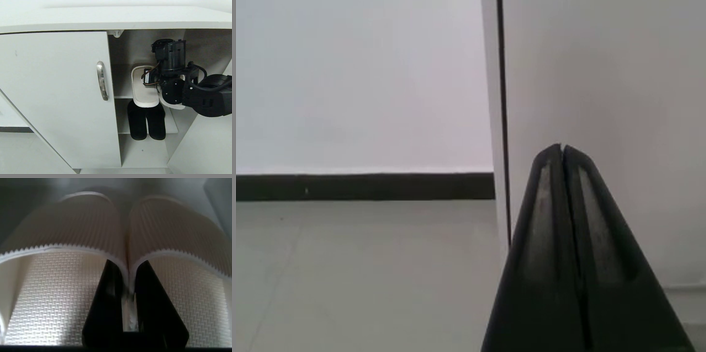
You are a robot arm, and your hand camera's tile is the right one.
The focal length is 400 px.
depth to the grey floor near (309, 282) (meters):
0.776
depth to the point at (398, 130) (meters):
0.744
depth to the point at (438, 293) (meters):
0.729
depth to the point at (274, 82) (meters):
0.699
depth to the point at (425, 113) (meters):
0.712
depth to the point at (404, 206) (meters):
0.866
